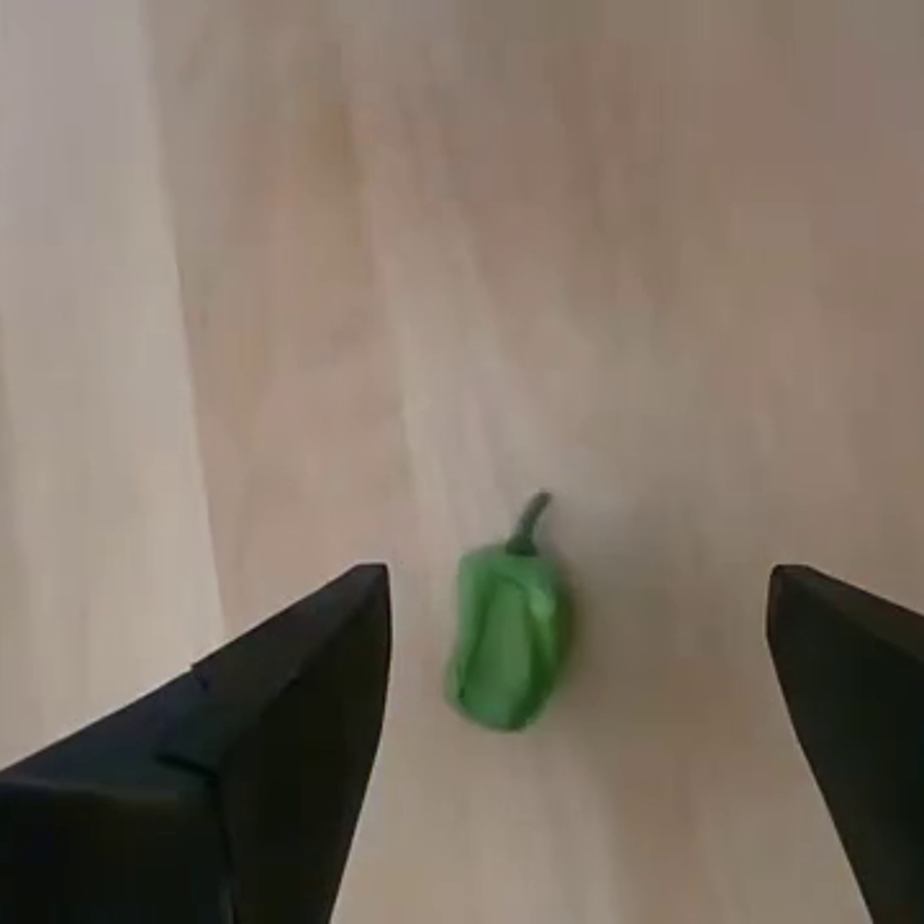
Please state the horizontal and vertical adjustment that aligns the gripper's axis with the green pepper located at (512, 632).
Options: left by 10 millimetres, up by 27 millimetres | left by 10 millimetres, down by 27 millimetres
left by 10 millimetres, down by 27 millimetres
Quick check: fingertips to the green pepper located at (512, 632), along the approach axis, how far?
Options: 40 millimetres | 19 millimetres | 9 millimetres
40 millimetres
